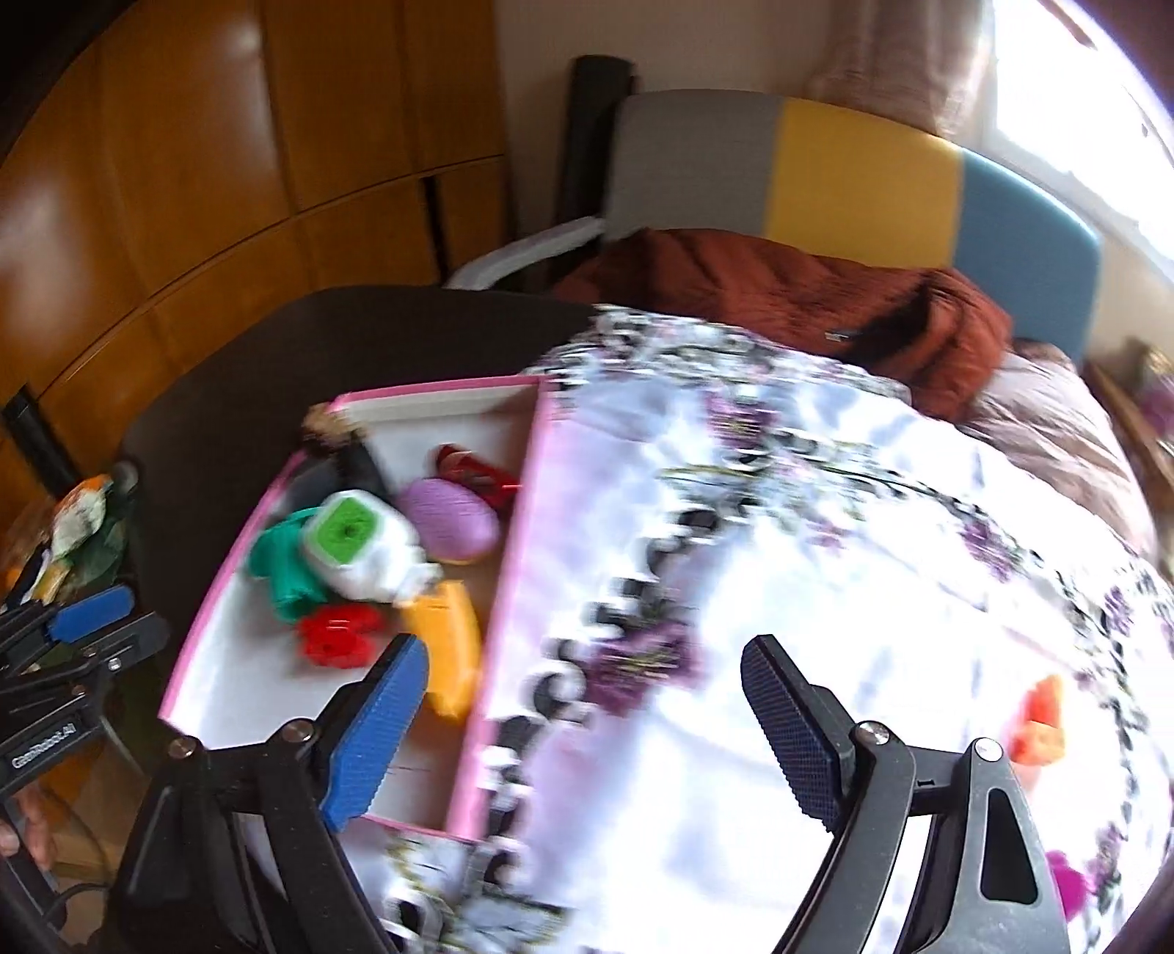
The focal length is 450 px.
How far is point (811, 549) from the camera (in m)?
0.242
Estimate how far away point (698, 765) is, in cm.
16.8
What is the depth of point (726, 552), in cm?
24.2
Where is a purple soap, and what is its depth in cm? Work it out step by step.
Pixel: (458, 528)
Edges: (420, 537), (479, 498)
Apparent size = √((479 - 420)² + (537 - 498)²) = 71 px
Actual size ≈ 3.9 cm
Distance from the camera = focal length × actual size / apparent size = 450 × 3.9 / 71 = 24.7 cm
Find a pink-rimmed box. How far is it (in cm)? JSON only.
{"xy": [242, 677], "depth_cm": 19.4}
